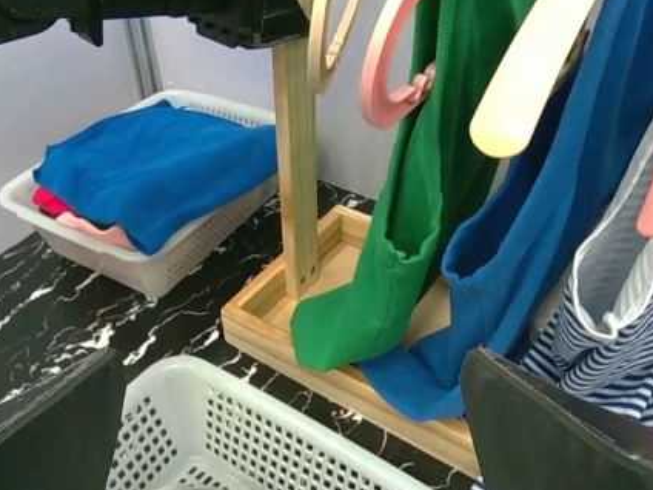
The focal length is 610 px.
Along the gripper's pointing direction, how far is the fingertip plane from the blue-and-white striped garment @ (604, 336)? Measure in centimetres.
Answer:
Roughly 9.9 centimetres ahead of the tips.
